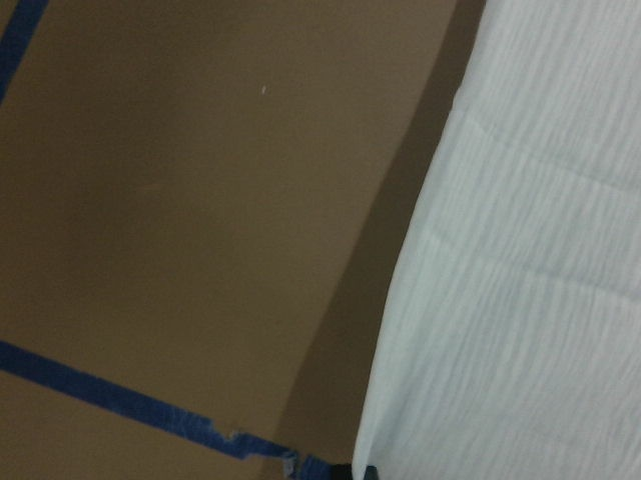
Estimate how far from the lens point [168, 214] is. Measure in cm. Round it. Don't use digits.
eighteen centimetres
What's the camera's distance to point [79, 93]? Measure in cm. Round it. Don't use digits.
eighteen centimetres
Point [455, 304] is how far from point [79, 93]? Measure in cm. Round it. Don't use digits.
seventeen centimetres
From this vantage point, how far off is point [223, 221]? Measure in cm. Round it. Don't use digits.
eighteen centimetres
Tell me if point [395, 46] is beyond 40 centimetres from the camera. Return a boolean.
false
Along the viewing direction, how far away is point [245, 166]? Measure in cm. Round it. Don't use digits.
eighteen centimetres
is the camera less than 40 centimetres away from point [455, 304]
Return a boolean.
true
